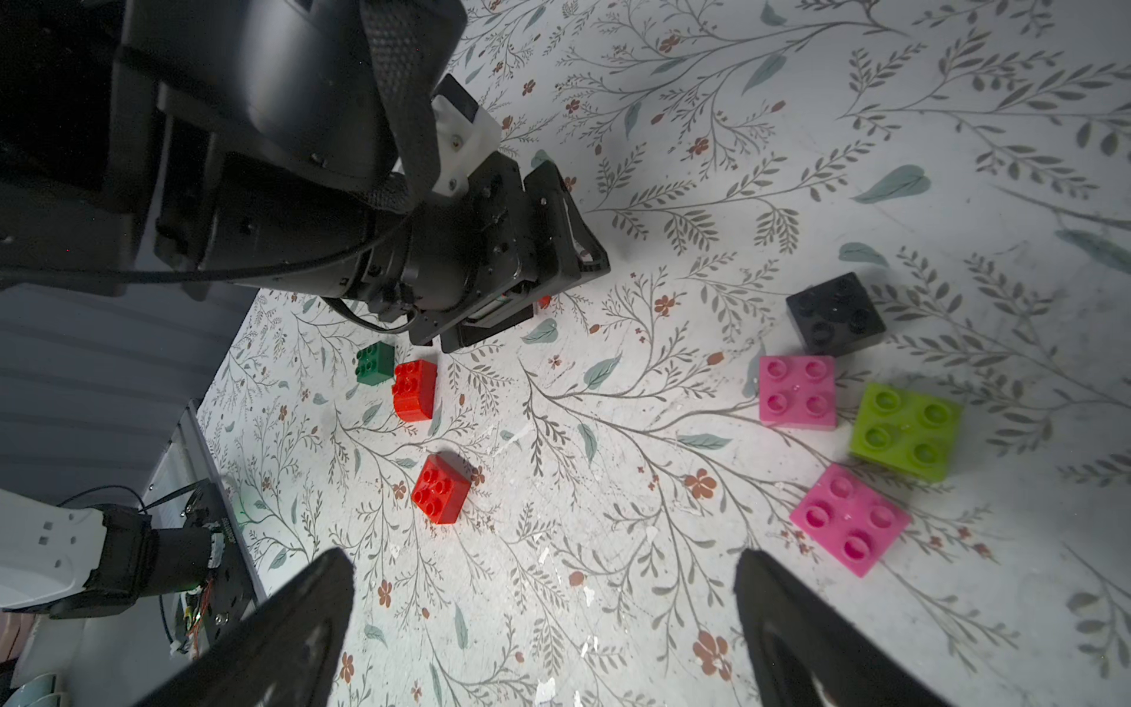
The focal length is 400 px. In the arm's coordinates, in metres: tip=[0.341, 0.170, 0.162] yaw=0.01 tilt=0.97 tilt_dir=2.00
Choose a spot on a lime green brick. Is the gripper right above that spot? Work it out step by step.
Lime green brick: pixel (905, 431)
Going straight down, the gripper lands at: (690, 545)
Error right in the picture ≈ 0.099 m
Error up in the picture ≈ 0.045 m
Picture right, in the arm's axes = (cos(yaw), sin(yaw)) = (cos(0.01), sin(0.01)) = (1.000, 0.010)
Picture up, in the arm's axes = (-sin(yaw), cos(yaw)) = (-0.010, 1.000)
Move = error right × picture right + error up × picture up = 0.099 × (1.000, 0.010) + 0.045 × (-0.010, 1.000) = (0.099, 0.046) m
Target = tip + move = (0.341, 0.170) + (0.099, 0.046) = (0.440, 0.216) m
Length of the move = √(0.099² + 0.046²) = 0.109 m
Lined up (within 0.02 m)? 0.109 ≥ 0.02, so no
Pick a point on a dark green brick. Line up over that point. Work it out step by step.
Dark green brick: pixel (375, 363)
Going straight down, the gripper lands at: (690, 545)
Error right in the picture ≈ -0.274 m
Error up in the picture ≈ 0.140 m
Picture right, in the arm's axes = (cos(yaw), sin(yaw)) = (cos(0.01), sin(0.01)) = (1.000, 0.010)
Picture up, in the arm's axes = (-sin(yaw), cos(yaw)) = (-0.010, 1.000)
Move = error right × picture right + error up × picture up = -0.274 × (1.000, 0.010) + 0.140 × (-0.010, 1.000) = (-0.275, 0.137) m
Target = tip + move = (0.341, 0.170) + (-0.275, 0.137) = (0.066, 0.307) m
Length of the move = √((-0.275)² + 0.137²) = 0.307 m
Lined up before the move (within 0.02 m)? 0.307 ≥ 0.02, so no
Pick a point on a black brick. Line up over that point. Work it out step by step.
Black brick: pixel (834, 313)
Going straight down, the gripper lands at: (690, 545)
Error right in the picture ≈ 0.087 m
Error up in the picture ≈ 0.100 m
Picture right, in the arm's axes = (cos(yaw), sin(yaw)) = (cos(0.01), sin(0.01)) = (1.000, 0.010)
Picture up, in the arm's axes = (-sin(yaw), cos(yaw)) = (-0.010, 1.000)
Move = error right × picture right + error up × picture up = 0.087 × (1.000, 0.010) + 0.100 × (-0.010, 1.000) = (0.086, 0.101) m
Target = tip + move = (0.341, 0.170) + (0.086, 0.101) = (0.427, 0.271) m
Length of the move = √(0.086² + 0.101²) = 0.133 m
Lined up before the move (within 0.02 m)? 0.133 ≥ 0.02, so no
